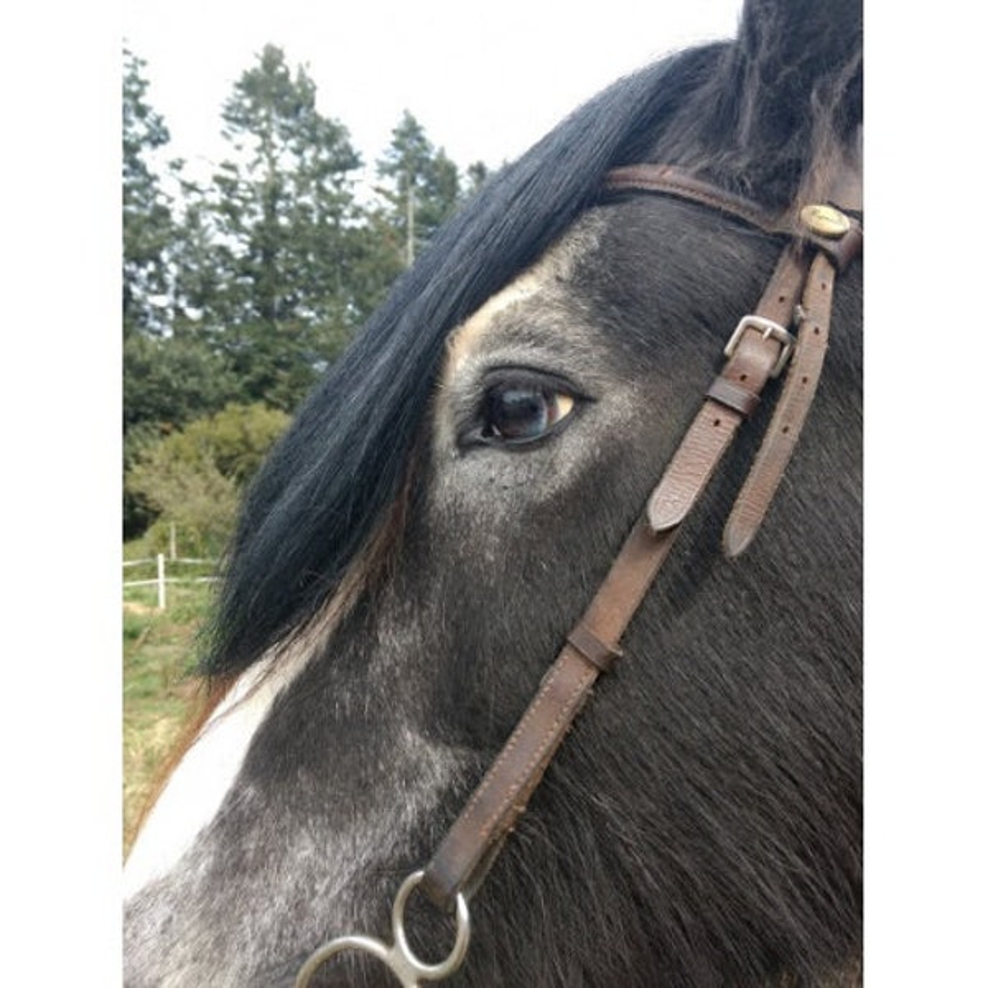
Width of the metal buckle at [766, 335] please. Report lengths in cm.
2.7
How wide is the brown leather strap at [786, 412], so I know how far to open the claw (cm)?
1.4
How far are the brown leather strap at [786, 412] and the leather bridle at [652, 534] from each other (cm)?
8.9
